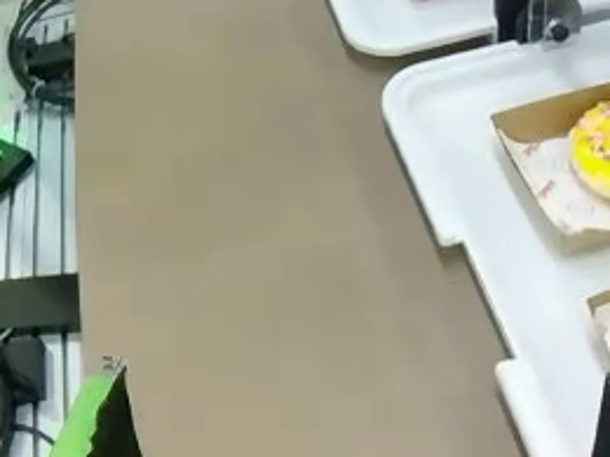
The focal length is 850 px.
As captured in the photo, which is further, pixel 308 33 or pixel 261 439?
pixel 308 33

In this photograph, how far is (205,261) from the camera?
0.613m

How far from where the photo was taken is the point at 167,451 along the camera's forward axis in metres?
0.521

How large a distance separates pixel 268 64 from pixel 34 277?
12.23 inches

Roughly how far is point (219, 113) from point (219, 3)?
0.165 metres

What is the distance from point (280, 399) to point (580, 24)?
39.2 centimetres

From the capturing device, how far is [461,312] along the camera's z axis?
55.5cm

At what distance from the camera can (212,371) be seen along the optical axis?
55.5 cm

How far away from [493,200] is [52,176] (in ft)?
1.706

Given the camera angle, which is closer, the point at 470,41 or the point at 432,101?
the point at 432,101

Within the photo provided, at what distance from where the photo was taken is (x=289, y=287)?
58.8 cm

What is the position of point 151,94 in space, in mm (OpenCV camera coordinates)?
(-138, -118, 744)

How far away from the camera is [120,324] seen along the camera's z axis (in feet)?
1.933

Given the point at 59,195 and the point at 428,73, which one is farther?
the point at 59,195

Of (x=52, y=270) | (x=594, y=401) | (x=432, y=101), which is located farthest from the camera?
(x=52, y=270)

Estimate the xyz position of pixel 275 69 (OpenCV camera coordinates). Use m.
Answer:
(-0.026, -0.140, 0.741)

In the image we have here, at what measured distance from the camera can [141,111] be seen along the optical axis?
28.75 inches

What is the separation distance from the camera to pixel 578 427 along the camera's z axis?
478 mm

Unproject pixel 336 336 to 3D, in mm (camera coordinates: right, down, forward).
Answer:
(21, 71, 557)

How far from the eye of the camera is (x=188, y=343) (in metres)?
0.571

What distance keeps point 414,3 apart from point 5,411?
52.3cm

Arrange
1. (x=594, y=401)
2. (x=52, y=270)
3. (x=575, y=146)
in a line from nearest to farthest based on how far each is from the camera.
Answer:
(x=594, y=401) → (x=575, y=146) → (x=52, y=270)

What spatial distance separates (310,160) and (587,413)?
11.60 inches
